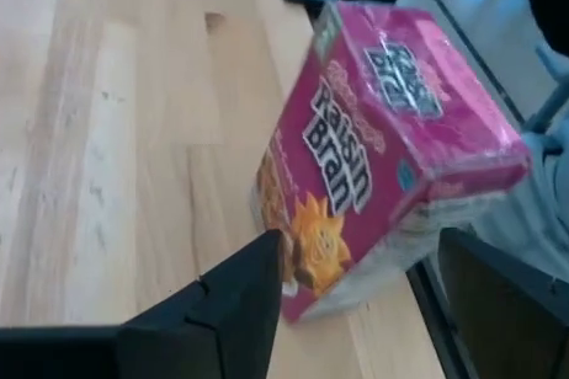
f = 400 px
**Looking at the picture, what's the actual width of the pink cereal box @ <397, 151>? Measure in centimetres.**
7.5

**what is distance of the pink cereal box @ <397, 151> to the camera
Measure in centimetres.**
10.2

